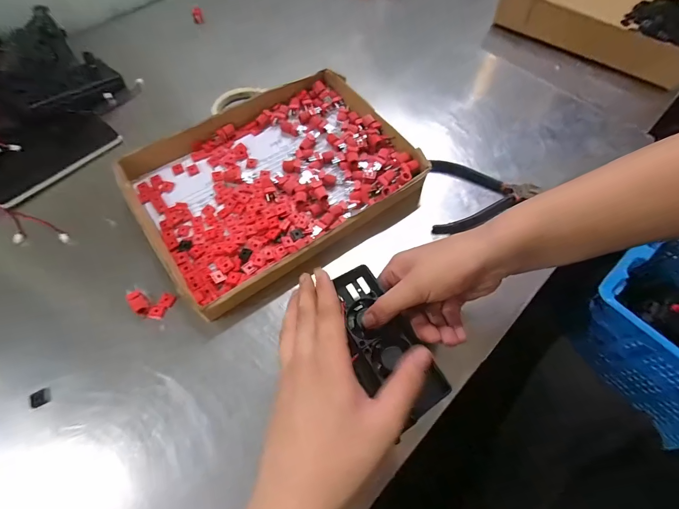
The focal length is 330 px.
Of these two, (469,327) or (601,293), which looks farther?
(601,293)

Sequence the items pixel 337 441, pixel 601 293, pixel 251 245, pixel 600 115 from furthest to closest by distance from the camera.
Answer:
1. pixel 601 293
2. pixel 600 115
3. pixel 251 245
4. pixel 337 441

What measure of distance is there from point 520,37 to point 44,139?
0.771 m

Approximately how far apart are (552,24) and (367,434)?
0.689 meters

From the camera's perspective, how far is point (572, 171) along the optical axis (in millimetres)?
440

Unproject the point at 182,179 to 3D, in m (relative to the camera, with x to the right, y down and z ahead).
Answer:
(-0.200, -0.096, 0.424)

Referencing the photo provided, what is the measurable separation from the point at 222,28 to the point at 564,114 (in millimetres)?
691

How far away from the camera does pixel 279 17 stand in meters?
0.736

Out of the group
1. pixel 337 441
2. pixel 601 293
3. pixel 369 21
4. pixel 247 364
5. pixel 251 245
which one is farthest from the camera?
pixel 369 21

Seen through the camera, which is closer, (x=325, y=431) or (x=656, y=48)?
(x=325, y=431)

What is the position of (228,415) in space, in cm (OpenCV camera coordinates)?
(-10.2, 14.8, 30.8)

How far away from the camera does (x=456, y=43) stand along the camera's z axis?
649 mm

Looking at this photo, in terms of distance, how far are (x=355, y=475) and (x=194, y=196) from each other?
13.94 inches

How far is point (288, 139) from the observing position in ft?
1.500

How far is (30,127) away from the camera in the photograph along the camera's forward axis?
1.505 feet

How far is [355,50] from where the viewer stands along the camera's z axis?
29.68 inches

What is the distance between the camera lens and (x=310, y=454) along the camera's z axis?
202 millimetres

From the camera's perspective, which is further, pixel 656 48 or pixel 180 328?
pixel 656 48

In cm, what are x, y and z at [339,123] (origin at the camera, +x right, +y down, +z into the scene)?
(0.0, -18.3, 46.5)

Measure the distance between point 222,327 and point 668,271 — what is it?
988mm

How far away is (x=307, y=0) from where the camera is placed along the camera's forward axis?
72.1cm

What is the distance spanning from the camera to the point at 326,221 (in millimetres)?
390

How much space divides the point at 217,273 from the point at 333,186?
17.8 centimetres
